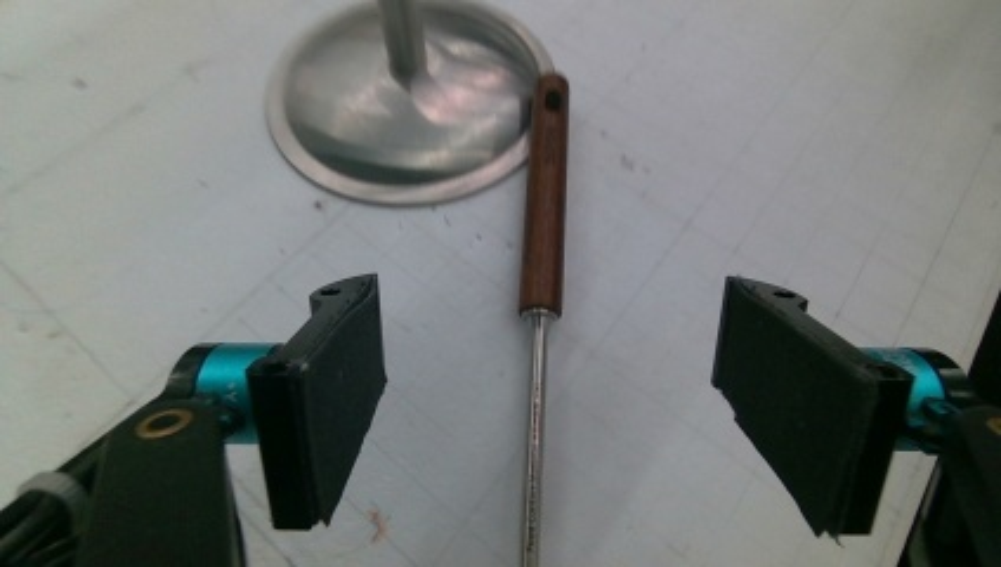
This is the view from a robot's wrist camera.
(1) width of the brown wooden handle at pixel (x=551, y=102) (inches)?
Solution: 0.6 inches
(2) Give me the range from the camera to the brown wooden handle at pixel (x=551, y=102).
A: 9.6 inches B: 5.4 inches C: 3.1 inches D: 1.8 inches
Solution: A
(3) distance the thin steel shaft at pixel (x=537, y=315) and the brown wooden handle at pixel (x=551, y=102)
A: 1.9 inches B: 9.1 inches C: 0.9 inches D: 4.2 inches
Solution: D
(4) i need the depth for the thin steel shaft at pixel (x=537, y=315)
A: 27.2 inches B: 14.7 inches C: 8.0 inches D: 50.2 inches
Solution: C
